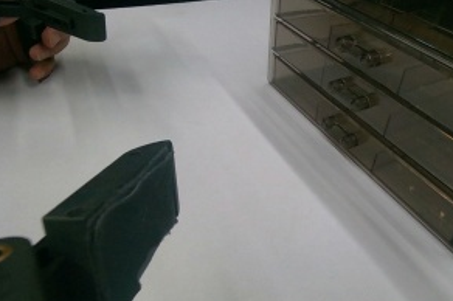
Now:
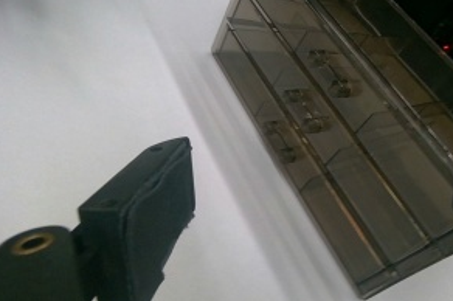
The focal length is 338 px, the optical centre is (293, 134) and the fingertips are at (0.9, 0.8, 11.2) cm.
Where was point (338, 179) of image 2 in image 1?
[400, 145]
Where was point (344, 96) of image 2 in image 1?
[375, 64]
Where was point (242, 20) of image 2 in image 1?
[285, 46]
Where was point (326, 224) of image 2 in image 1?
[404, 193]
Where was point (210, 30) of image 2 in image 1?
[263, 65]
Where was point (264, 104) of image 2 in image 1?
[319, 106]
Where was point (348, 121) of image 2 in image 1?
[388, 87]
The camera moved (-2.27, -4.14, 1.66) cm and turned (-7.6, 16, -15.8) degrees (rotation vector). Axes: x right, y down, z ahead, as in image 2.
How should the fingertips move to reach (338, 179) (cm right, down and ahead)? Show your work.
In image 1: (400, 145)
Lens distortion: small
Corrected for the turn = (400, 145) rotated by (7.6, -16, 15.8) degrees = (303, 116)
Shift in y = 116 − 179 = -63 px
Pixels from centre = 116 − 134 = -18 px
Depth = (focal length × move down − pixels from centre × move ahead) ÷ shift = (338 × (-4.14) − (-18) × 1.66) ÷ (-63) = (-1399.32 − (-29.88)) ÷ (-63) = -1369.44 ÷ (-63) = 21.7 cm
Right of the camera = (x − centre x) × depth ÷ focal length = (338 − 293) × 21.7 ÷ 338 = 2.9 cm
Down from the camera = (y − centre y) × depth ÷ focal length = (179 − 134) × 21.7 ÷ 338 = 2.9 cm
Offset = (right, down, depth) − fingertips = (2.9, 2.9, 21.7) − (0.9, 0.8, 11.2) = (2.0, 2.1, 10.5) cm
Between the fingers? no
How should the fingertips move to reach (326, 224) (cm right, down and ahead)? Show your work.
In image 1: (404, 193)
Lens distortion: small
Corrected for the turn = (404, 193) rotated by (7.6, -16, 15.8) degrees = (293, 160)
Shift in y = 160 − 224 = -64 px
Pixels from centre = 160 − 134 = 26 px
Depth = (focal length × move down − pixels from centre × move ahead) ÷ shift = (338 × (-4.14) − 26 × 1.66) ÷ (-64) = (-1399.32 − 43.16) ÷ (-64) = -1442.48 ÷ (-64) = 22.5 cm
Right of the camera = (x − centre x) × depth ÷ focal length = (326 − 293) × 22.5 ÷ 338 = 2.2 cm
Down from the camera = (y − centre y) × depth ÷ focal length = (224 − 134) × 22.5 ÷ 338 = 6.0 cm
Offset = (right, down, depth) − fingertips = (2.2, 6.0, 22.5) − (0.9, 0.8, 11.2) = (1.3, 5.2, 11.3) cm
Between the fingers? no
